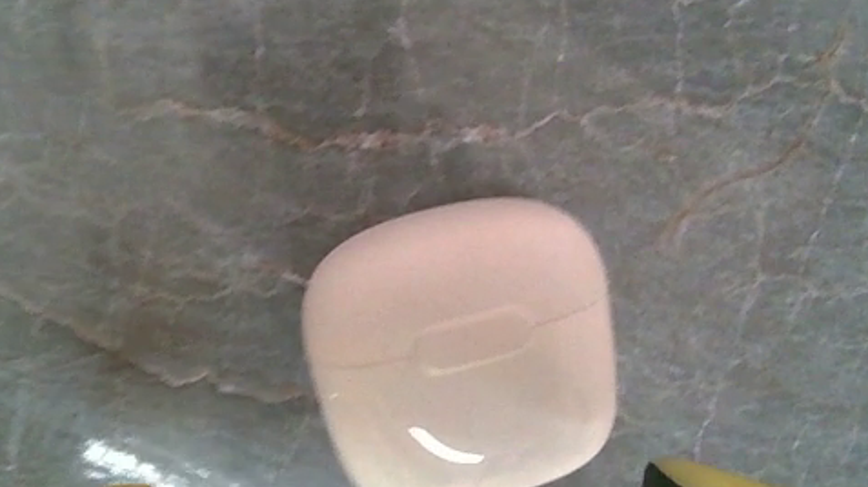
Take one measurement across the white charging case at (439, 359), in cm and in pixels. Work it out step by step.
Actual span ≈ 4.7 cm
Edge pixels: (317, 390), (608, 317)
Span in pixels = sqrt((608 - 317)^2 + (390 - 317)^2) = 300 px
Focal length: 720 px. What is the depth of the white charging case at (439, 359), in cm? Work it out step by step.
Depth = focal length * actual span / span in pixels = 720 * 4.7 / 300 = 11.3 cm
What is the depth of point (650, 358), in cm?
12.6
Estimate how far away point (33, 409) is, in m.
0.12
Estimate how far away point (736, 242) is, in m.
0.12
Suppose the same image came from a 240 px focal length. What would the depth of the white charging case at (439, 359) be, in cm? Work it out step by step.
Depth = focal length * actual span / span in pixels = 240 * 4.7 / 300 = 3.8 cm
